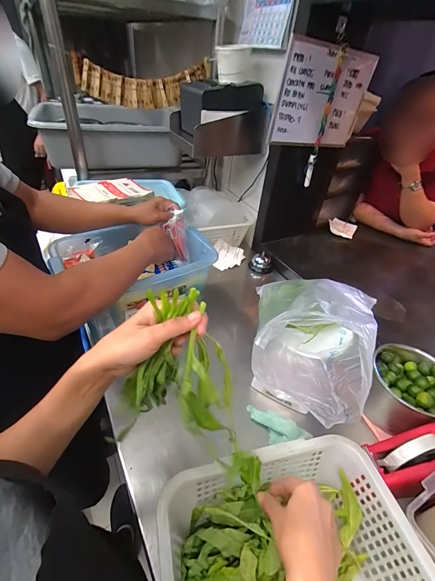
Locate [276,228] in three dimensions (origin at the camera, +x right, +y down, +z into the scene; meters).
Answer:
(0.222, -0.231, 1.081)

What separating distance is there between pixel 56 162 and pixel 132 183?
0.29 metres

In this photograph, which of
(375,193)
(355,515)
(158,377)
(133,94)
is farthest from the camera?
(375,193)

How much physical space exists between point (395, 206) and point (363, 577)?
1123 millimetres

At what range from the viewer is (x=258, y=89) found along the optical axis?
782mm

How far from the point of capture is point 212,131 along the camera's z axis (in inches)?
30.49

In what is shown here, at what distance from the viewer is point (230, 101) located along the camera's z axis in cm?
76.5

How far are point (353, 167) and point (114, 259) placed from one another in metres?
0.94

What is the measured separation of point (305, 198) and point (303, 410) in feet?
2.36

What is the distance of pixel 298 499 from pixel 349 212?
1.16 metres

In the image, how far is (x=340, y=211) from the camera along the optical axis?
3.909 ft

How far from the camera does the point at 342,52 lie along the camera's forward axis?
2.326 ft

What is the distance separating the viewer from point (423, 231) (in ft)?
3.53

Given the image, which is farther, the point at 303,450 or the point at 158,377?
the point at 303,450

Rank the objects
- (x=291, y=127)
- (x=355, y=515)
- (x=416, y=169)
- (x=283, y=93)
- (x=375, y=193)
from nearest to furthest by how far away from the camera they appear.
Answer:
(x=355, y=515) → (x=283, y=93) → (x=291, y=127) → (x=416, y=169) → (x=375, y=193)

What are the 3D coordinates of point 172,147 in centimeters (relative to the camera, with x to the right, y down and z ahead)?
(-15.0, -48.0, 96.7)

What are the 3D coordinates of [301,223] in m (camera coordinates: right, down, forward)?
(0.320, -0.252, 1.093)

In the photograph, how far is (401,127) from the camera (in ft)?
3.13

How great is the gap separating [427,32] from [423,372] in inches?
48.11

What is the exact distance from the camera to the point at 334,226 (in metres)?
1.13

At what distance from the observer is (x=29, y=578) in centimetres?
17.5

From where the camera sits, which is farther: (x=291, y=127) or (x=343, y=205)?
(x=343, y=205)

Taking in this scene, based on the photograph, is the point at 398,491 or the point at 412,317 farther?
the point at 412,317
